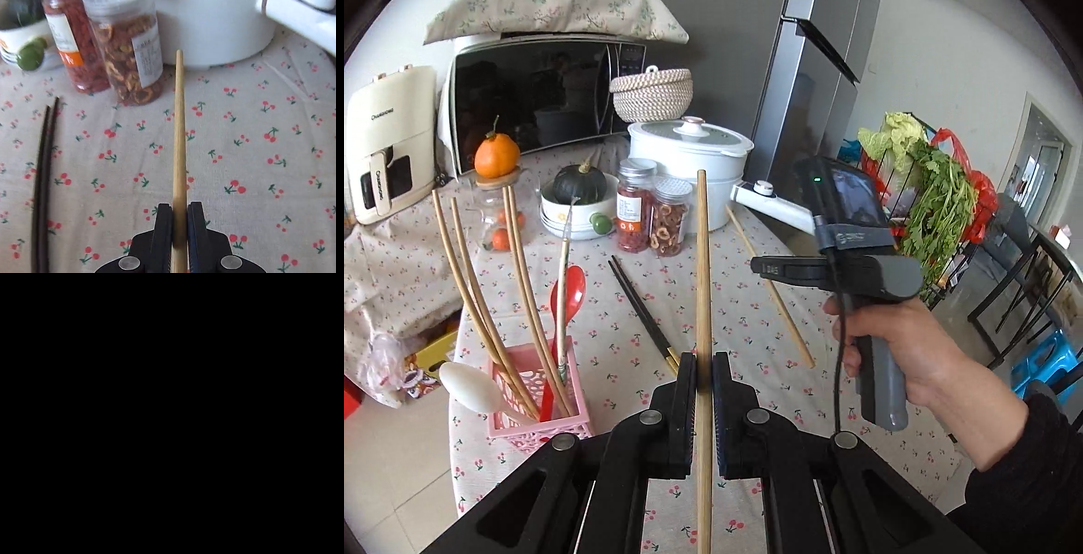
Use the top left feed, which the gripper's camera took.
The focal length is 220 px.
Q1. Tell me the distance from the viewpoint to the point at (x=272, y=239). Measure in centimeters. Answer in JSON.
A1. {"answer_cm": 18.1}

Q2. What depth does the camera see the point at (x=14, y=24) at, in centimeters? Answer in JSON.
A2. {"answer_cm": 28.2}

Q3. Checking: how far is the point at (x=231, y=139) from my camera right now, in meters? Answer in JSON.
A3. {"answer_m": 0.239}

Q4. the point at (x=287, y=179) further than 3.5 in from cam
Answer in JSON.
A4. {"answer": true}

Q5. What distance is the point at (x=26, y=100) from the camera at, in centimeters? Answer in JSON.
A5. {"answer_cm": 29.0}

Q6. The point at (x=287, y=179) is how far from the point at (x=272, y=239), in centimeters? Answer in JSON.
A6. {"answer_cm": 5.6}

